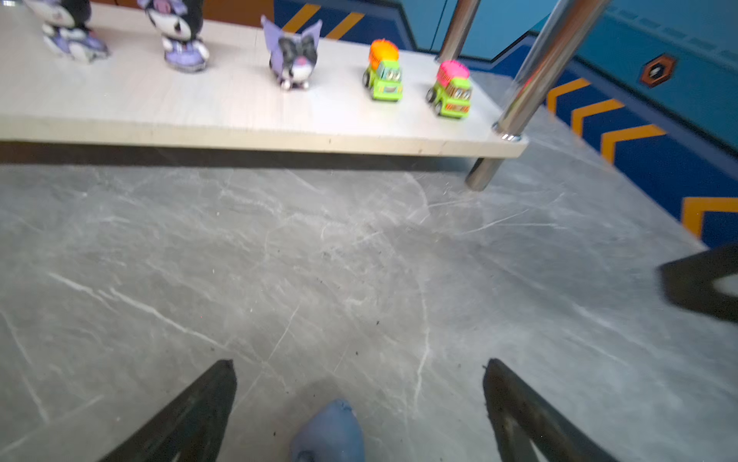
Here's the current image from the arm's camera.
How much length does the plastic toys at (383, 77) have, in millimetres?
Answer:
55mm
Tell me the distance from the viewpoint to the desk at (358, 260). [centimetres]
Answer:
21.7cm
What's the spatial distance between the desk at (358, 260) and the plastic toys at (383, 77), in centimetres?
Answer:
15.8cm
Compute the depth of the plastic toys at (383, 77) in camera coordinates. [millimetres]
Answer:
237mm
